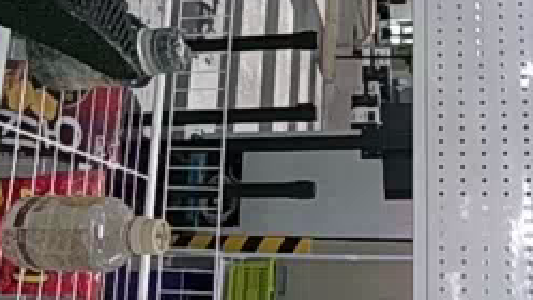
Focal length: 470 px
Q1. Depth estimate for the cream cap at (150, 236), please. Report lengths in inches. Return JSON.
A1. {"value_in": 14.7}

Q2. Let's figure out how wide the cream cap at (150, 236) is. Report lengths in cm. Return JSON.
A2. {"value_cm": 3.2}

